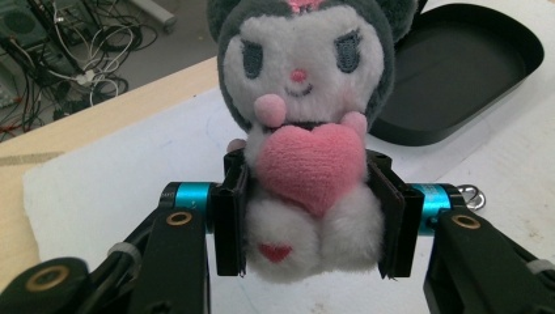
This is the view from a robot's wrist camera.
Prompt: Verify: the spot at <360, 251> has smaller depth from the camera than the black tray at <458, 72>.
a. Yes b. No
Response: a. Yes

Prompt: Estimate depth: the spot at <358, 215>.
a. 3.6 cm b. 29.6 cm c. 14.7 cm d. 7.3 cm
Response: d. 7.3 cm

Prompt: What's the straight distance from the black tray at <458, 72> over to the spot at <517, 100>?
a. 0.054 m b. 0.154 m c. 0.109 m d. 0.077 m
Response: d. 0.077 m

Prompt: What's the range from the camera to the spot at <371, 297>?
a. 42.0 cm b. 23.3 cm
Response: b. 23.3 cm

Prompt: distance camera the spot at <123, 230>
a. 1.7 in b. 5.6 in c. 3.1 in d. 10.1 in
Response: d. 10.1 in

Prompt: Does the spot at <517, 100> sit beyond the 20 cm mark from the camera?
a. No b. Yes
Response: b. Yes

